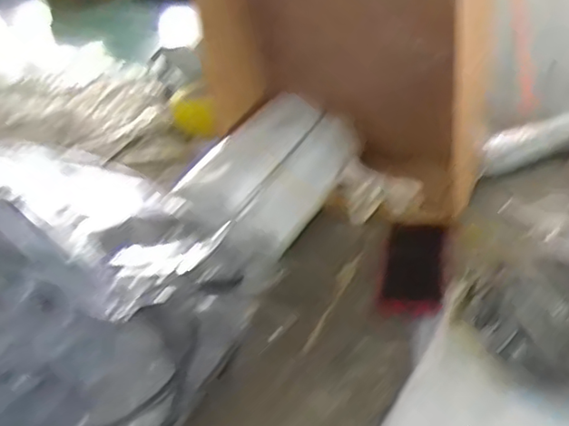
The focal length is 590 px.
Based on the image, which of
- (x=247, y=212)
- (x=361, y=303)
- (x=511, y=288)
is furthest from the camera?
(x=247, y=212)

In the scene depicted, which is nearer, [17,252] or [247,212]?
[17,252]

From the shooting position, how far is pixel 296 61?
1.008 metres

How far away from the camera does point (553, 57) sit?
1484 mm

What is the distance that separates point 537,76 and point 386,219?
3.246 ft

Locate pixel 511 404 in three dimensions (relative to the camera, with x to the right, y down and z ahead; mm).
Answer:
(195, 165, 488)

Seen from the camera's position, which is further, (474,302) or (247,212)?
(247,212)

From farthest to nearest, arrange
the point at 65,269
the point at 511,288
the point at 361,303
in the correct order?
the point at 361,303 > the point at 511,288 > the point at 65,269

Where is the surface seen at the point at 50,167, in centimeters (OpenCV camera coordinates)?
(-23.7, -4.9, 67.4)

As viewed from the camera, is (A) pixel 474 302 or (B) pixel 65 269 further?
(A) pixel 474 302

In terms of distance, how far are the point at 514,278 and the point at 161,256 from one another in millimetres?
341

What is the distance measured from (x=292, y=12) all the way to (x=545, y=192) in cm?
48.5

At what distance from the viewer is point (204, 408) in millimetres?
550

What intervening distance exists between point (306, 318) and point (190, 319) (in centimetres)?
13.7

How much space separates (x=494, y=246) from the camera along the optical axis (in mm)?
731

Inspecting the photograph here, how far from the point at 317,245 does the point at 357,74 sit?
42.9 centimetres

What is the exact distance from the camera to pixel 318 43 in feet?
3.278

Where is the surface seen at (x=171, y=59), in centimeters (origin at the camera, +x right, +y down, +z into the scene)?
(-23.3, -33.1, 132.6)

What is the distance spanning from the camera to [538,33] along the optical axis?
146.9cm

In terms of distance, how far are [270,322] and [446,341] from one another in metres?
0.185

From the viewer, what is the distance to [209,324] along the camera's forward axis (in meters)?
0.589

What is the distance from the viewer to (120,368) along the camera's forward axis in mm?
526

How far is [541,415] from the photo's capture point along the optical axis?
0.478 m
